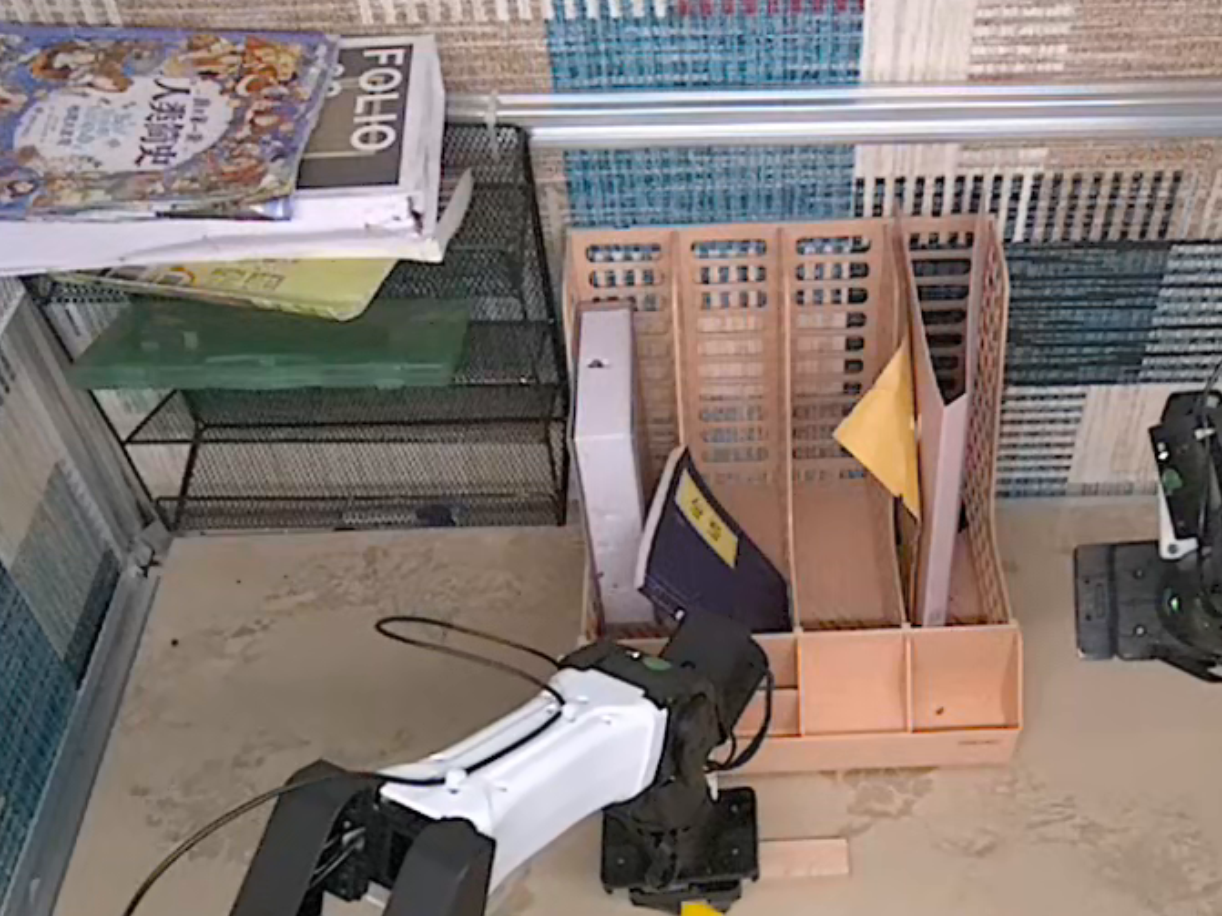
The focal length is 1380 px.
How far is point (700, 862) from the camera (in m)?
0.876
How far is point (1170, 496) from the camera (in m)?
0.678
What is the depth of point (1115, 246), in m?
1.078
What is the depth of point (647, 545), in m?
0.998
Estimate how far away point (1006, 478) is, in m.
1.267
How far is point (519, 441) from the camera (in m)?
1.028
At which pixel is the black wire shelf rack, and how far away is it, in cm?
(496, 441), 102.9 cm
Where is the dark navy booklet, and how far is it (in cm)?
(691, 536), 105.0 cm
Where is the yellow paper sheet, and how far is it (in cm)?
(880, 428), 92.3 cm
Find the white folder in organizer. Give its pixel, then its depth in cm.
(609, 427), 99.3 cm
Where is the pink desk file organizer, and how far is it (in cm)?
(849, 419), 92.2 cm
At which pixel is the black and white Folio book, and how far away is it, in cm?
(376, 190), 81.0 cm
